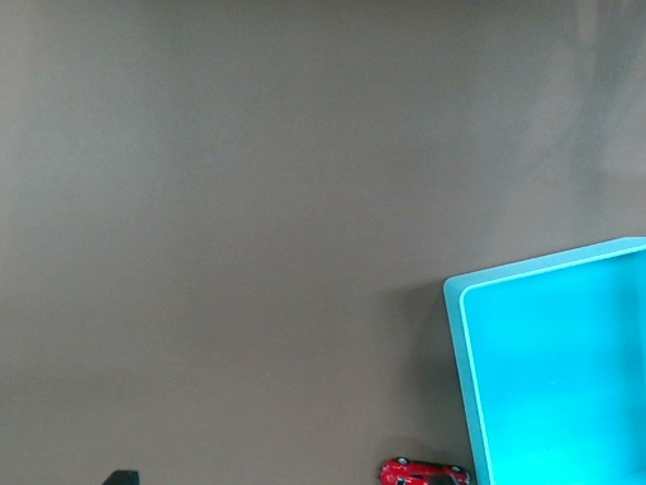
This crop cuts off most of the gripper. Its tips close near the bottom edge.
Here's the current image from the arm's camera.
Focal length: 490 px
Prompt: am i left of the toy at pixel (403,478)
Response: yes

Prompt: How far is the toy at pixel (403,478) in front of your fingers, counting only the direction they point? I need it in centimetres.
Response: 38.3 centimetres along the approach axis.

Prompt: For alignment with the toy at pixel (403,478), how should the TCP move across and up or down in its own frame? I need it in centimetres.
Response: You'd move 11.0 centimetres right and 18.6 centimetres down.

